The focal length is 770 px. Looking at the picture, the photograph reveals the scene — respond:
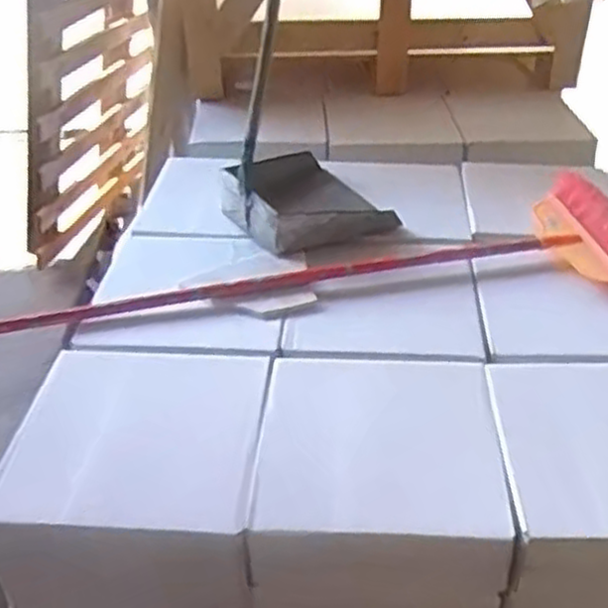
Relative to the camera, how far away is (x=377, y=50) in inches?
80.60

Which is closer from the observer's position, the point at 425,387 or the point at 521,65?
the point at 425,387

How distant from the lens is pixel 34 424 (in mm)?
1136

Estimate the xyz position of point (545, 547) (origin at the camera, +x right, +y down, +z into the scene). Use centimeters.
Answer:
(30.9, 31.0, 98.9)

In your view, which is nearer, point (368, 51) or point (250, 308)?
point (250, 308)

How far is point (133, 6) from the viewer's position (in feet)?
7.569

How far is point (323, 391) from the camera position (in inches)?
45.75

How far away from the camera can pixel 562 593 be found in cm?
101.6

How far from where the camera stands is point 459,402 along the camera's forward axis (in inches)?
45.01

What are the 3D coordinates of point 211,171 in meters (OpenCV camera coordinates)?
(-0.190, -0.278, 1.609)

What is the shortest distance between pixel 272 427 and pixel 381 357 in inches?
8.57

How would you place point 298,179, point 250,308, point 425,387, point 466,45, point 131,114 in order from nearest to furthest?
point 425,387 → point 250,308 → point 298,179 → point 466,45 → point 131,114

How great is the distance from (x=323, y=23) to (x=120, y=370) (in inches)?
47.41

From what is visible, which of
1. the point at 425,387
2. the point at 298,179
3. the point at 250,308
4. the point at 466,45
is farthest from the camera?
the point at 466,45

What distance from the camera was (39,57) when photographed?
203.7 centimetres

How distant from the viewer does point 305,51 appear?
2.025 metres

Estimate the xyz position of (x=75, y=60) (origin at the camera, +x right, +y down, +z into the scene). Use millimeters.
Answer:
(-624, -673, 2139)

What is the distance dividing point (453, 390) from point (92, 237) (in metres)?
1.567

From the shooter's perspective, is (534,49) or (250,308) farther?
(534,49)

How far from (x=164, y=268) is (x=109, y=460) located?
1.757 ft

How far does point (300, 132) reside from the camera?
185.1 centimetres

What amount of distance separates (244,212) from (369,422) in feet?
1.865

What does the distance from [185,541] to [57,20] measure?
1.558 metres
